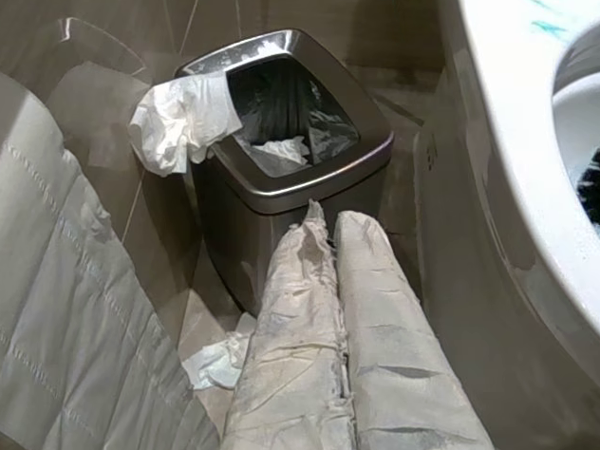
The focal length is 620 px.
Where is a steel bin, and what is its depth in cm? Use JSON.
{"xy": [290, 196], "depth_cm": 60.3}
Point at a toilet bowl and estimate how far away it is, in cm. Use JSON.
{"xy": [517, 158], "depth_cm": 45.0}
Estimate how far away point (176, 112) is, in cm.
63.6
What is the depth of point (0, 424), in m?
0.203
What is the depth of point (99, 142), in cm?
52.4
